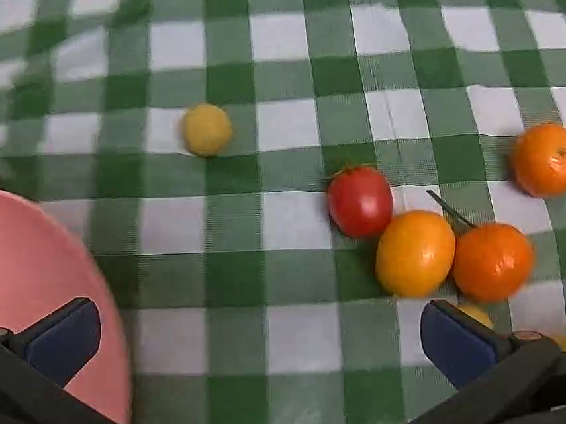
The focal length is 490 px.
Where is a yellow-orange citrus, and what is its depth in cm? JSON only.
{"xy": [416, 253], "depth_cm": 20.8}
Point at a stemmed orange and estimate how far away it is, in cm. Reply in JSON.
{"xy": [492, 262], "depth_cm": 20.2}
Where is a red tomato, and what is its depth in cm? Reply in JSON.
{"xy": [360, 201], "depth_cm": 22.7}
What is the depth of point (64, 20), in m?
0.30
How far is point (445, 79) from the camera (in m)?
0.27
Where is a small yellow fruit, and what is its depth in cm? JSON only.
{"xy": [206, 129], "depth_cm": 25.5}
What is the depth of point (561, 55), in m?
0.27
